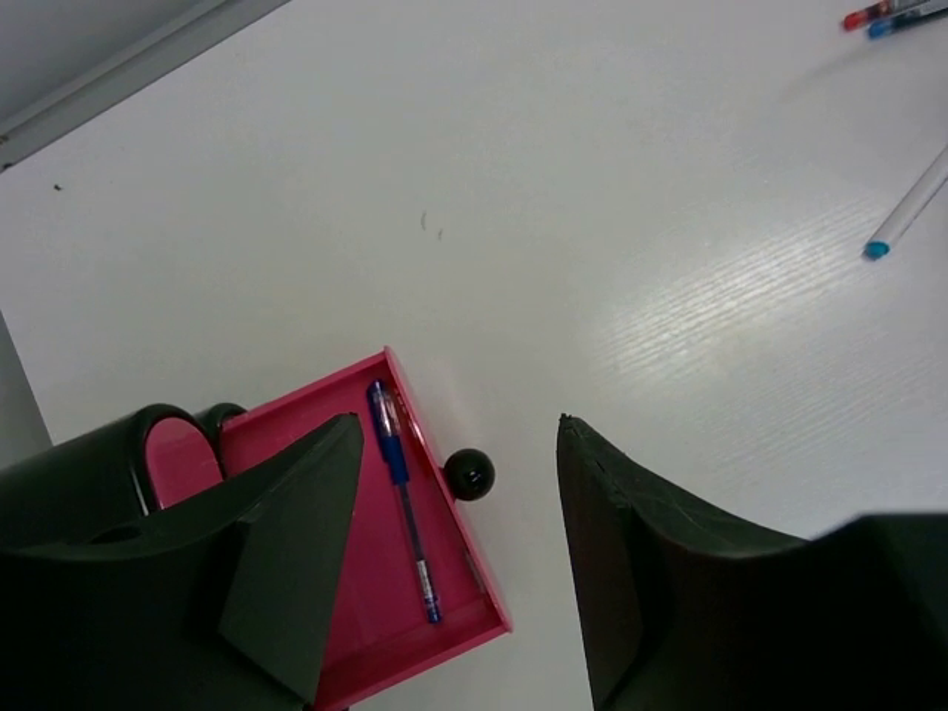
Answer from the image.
(1) State the lateral offset of the small magenta-pink plastic tray near [382, 643] with respect to the gripper tips. Measure in cm.
Solution: Left by 5.0 cm.
(2) How far forward, along the gripper's axis, is the small black ball near [468, 467] from the tips of the jaws, in cm?
Solution: 8.3 cm.
(3) For the blue-capped pen near [379, 400], what's the left/right correction for the gripper, in cm?
Solution: Left by 5.2 cm.
